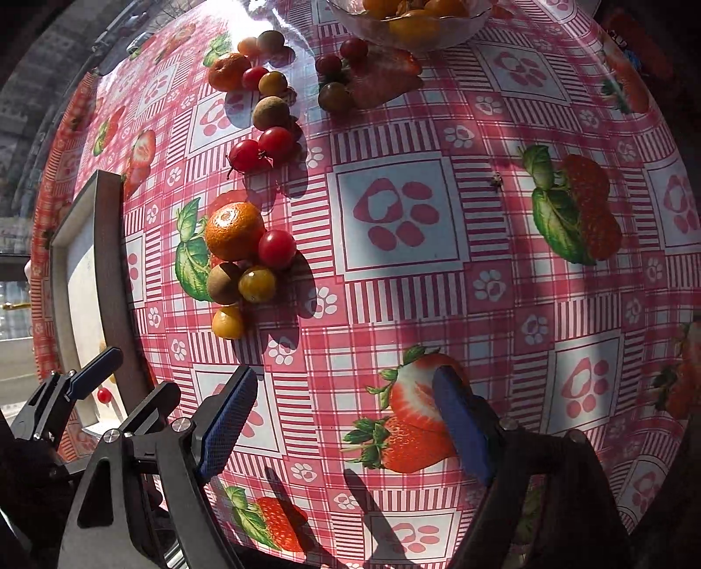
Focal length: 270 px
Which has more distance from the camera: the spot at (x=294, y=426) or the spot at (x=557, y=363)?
I'd go with the spot at (x=294, y=426).
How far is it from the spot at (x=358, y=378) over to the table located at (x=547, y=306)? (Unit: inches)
4.9 inches
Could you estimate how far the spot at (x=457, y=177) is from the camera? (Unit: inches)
Estimated at 5.4 inches.
